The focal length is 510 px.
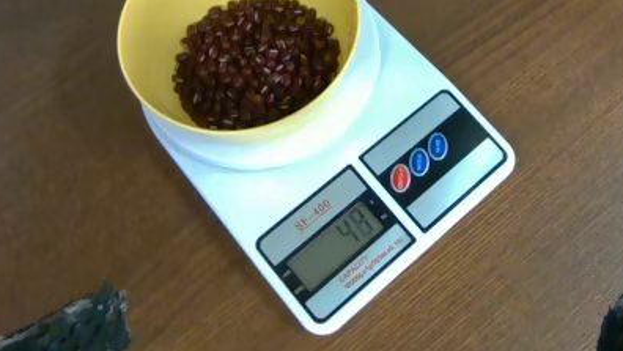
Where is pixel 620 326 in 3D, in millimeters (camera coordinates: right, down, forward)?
(57, 28, 89)

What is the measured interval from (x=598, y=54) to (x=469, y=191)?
13.8 cm

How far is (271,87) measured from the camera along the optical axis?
278mm

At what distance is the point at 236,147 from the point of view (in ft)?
0.888

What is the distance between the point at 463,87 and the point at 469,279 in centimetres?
12.1

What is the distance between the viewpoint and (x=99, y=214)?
32.1 centimetres

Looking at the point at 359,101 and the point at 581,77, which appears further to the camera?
the point at 581,77

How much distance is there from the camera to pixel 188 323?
11.55 inches

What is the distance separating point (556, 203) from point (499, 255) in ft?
0.155

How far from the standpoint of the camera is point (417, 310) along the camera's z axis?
0.279 metres

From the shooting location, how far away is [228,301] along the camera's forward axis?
0.965ft

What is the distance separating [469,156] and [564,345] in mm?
113

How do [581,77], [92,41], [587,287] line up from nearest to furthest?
1. [587,287]
2. [581,77]
3. [92,41]

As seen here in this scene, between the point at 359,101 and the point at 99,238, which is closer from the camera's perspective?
the point at 359,101

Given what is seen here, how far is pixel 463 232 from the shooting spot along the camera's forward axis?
0.949ft

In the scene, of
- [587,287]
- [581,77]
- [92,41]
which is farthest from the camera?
[92,41]

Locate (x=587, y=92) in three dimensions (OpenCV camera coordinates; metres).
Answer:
(0.177, -0.053, 0.306)

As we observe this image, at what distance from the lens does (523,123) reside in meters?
0.305

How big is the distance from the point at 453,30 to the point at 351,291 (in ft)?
0.609

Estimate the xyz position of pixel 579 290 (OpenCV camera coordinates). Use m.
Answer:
(0.149, 0.064, 0.271)

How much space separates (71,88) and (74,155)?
49mm

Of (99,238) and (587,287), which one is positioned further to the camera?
(99,238)

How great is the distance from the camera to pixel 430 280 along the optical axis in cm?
28.3
